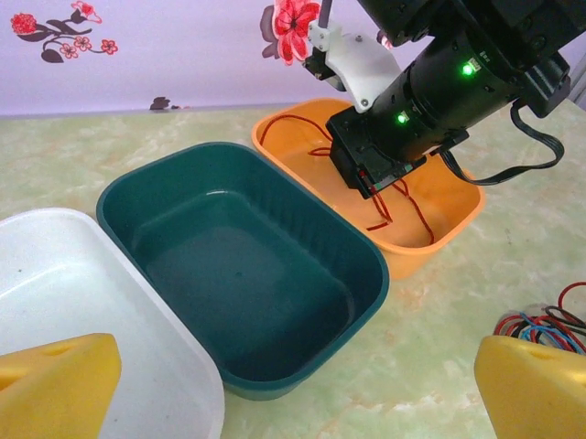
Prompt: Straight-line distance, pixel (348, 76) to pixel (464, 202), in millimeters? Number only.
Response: 208

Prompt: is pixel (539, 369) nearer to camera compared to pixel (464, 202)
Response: yes

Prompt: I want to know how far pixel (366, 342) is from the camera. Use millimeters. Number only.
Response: 314

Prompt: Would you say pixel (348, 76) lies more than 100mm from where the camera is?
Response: yes

